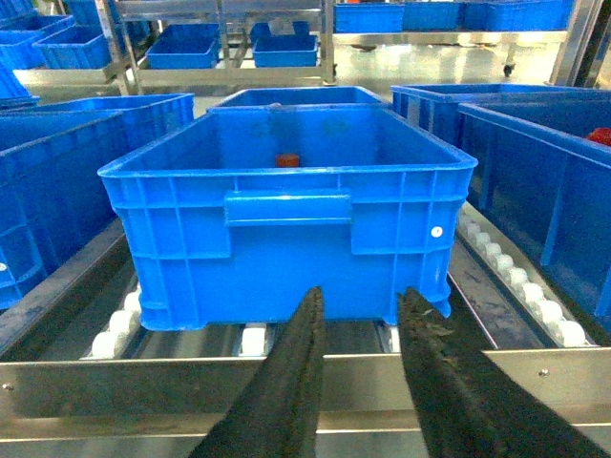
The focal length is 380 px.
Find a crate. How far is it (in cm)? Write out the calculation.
Pixel: (232, 234)
Opposite edges: (123, 220), (457, 211)
Apparent span = sqrt((457 - 123)^2 + (220 - 211)^2) = 334 px
True span ≈ 28.7 cm
Depth = focal length * true span / apparent span = 380 * 28.7 / 334 = 32.7 cm
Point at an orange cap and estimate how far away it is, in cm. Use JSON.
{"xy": [287, 159], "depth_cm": 69.9}
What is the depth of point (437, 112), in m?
0.77
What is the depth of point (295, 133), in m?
0.71
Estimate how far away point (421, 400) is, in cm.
8.3
